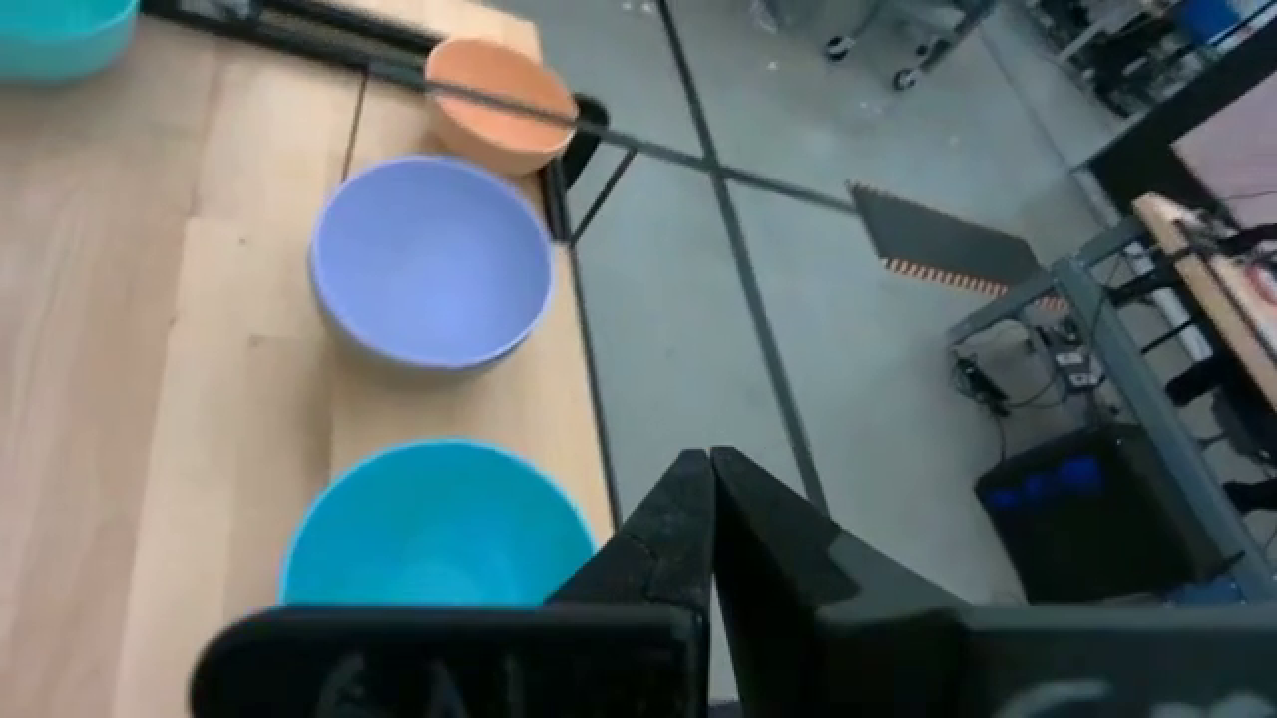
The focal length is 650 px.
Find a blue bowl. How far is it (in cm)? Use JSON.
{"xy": [445, 527], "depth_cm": 38.3}
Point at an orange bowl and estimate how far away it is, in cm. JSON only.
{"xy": [493, 148], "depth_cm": 58.3}
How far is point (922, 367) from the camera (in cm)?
241.8
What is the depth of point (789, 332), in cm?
214.2
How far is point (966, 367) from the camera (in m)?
2.512
